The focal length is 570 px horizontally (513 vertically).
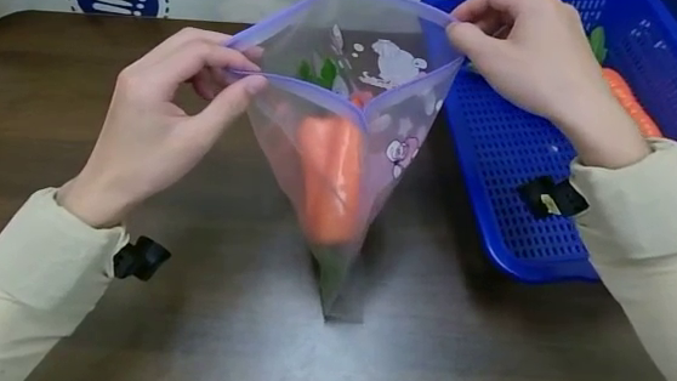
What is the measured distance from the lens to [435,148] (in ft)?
2.013

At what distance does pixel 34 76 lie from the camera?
2.150ft

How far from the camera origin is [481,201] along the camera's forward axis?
1.531 ft

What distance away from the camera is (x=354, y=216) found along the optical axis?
1.542ft

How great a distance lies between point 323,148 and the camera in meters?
0.486

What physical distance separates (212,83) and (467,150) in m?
0.226

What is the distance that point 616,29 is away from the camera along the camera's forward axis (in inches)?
24.76

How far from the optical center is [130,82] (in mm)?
318

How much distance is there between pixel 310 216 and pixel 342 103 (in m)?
0.165

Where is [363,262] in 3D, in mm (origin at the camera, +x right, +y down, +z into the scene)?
(24, 73, 551)

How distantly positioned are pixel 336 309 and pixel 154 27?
0.470 meters

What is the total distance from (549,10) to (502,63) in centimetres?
4.5

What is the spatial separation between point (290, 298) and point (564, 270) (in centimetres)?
23.5

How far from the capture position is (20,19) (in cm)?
72.4

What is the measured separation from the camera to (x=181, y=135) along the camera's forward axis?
12.91 inches

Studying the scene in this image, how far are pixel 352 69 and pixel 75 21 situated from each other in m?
0.454

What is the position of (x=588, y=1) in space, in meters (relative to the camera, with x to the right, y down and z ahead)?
(0.291, -0.242, 0.632)

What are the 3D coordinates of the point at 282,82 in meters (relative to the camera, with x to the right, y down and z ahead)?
(-0.034, -0.073, 0.342)
